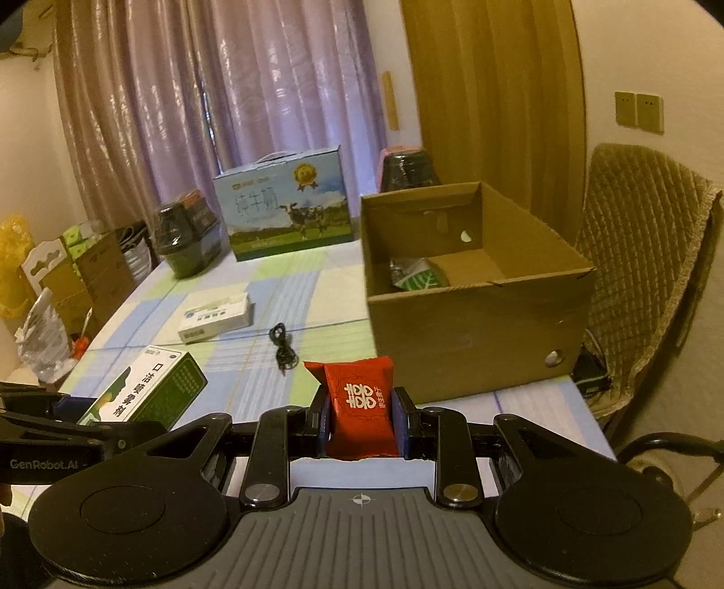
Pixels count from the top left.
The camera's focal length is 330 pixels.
Operator: What's the depth of the spot at (x=563, y=302) in this frame? Use cm. No need to be exact.
Robot: 27 centimeters
Operator: Find the depth of the spot at (x=303, y=507). Use cm. No need to be exact.
Robot: 5 centimeters
Operator: If you stretched a string from the spot at (x=563, y=302) straight to the spot at (x=631, y=316), how long would it be? Use cm. No need to be exact.
Robot: 56 centimeters
Operator: Report the point-to-point distance between the spot at (x=465, y=146) and the spot at (x=140, y=243). Use cm. No need to be exact.
Robot: 157 centimeters
Operator: Would you say the spot at (x=631, y=316) lies more than 20 centimeters from where the camera is? (yes/no)
Robot: yes
Operator: Relative to the camera, is the spot at (x=214, y=309) nearer than the spot at (x=140, y=243)? (yes/no)
Robot: yes
Operator: depth of the spot at (x=465, y=146)
Use cm. No need to be exact.
Robot: 76 centimeters
